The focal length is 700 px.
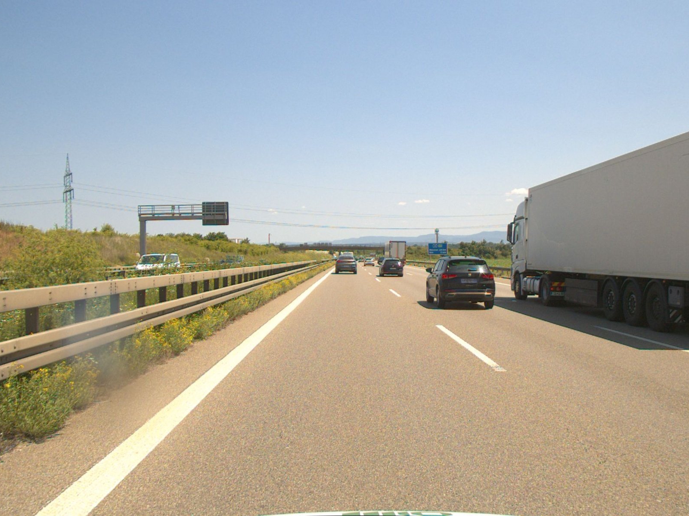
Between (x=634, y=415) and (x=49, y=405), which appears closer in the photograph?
(x=49, y=405)

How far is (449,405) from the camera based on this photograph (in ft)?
24.5

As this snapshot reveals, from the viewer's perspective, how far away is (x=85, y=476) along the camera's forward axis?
4.97 m

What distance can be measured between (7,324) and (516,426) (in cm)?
543

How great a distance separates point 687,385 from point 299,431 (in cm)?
532

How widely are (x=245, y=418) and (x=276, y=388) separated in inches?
61.6

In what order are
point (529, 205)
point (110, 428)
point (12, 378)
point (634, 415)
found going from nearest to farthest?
1. point (12, 378)
2. point (110, 428)
3. point (634, 415)
4. point (529, 205)

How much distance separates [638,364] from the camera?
1047 cm

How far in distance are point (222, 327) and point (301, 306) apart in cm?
801

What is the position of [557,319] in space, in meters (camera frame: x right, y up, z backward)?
(5.79, -1.60, -18.75)

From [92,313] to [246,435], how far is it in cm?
531

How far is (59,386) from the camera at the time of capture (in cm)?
624

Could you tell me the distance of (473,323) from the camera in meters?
17.3

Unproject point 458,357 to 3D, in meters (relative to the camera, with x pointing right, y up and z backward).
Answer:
(1.83, -1.52, -11.14)

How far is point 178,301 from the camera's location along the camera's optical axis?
553 inches

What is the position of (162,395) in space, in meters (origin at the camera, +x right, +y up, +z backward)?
(-2.05, -1.47, -7.87)

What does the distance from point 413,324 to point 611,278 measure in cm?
650

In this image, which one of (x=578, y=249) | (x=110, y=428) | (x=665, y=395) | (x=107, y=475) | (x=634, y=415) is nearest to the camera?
(x=107, y=475)

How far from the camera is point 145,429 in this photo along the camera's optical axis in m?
6.32

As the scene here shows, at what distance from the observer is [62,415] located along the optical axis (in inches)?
236

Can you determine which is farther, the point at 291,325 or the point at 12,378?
the point at 291,325

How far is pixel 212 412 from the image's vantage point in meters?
7.07

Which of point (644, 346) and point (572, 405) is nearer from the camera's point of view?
point (572, 405)
